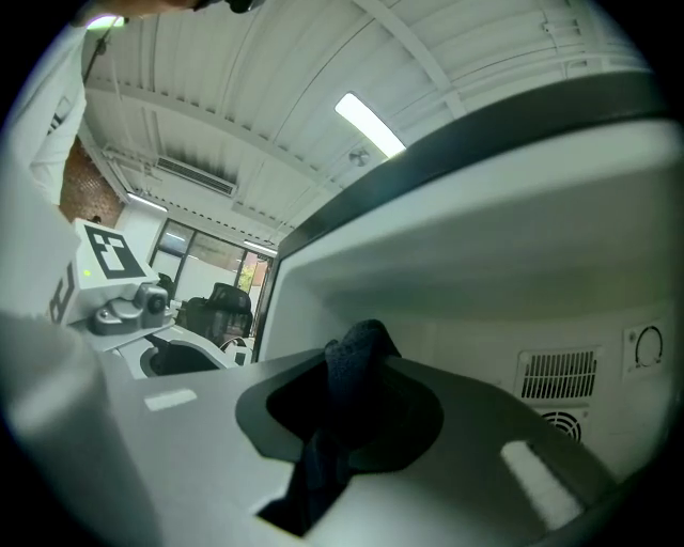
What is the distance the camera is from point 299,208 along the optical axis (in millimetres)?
2831

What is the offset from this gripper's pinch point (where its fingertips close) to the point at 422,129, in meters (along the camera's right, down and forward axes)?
(0.751, -1.416, 1.062)

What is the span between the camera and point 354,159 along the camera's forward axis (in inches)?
52.73

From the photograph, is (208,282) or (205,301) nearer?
(205,301)

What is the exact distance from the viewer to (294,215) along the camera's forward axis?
3077 millimetres

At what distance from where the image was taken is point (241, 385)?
0.047m

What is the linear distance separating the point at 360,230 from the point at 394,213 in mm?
12

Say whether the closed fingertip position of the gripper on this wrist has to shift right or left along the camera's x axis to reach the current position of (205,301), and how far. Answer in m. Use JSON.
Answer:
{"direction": "left", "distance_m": 0.832}

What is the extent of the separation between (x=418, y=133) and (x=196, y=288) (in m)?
5.150

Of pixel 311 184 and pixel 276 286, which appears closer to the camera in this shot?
pixel 276 286

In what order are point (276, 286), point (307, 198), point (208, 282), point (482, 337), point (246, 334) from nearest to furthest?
point (276, 286) < point (482, 337) < point (246, 334) < point (307, 198) < point (208, 282)

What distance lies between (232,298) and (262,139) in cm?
182.1

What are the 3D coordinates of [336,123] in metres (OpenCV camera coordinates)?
(-0.093, -1.490, 1.289)

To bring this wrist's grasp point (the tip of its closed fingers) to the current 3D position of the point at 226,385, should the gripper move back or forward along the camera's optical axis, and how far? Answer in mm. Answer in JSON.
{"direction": "back", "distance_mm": 62}

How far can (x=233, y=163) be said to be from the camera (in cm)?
184.0

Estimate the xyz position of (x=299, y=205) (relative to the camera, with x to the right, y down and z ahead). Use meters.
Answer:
(-0.823, -1.183, 2.742)

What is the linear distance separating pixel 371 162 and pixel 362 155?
0.527 metres

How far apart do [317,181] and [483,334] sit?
2.296m

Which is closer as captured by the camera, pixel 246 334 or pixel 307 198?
pixel 246 334

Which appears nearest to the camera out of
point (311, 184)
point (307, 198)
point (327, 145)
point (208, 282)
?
point (327, 145)

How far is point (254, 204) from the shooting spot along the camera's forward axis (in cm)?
283.8

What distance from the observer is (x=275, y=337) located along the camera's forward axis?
3.48 inches

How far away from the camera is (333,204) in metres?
0.062

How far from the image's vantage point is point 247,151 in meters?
1.642

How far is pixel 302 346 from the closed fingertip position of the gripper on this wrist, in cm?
2.3

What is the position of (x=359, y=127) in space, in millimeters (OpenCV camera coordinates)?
(110, -1109, 1002)

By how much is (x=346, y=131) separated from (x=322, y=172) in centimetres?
69.9
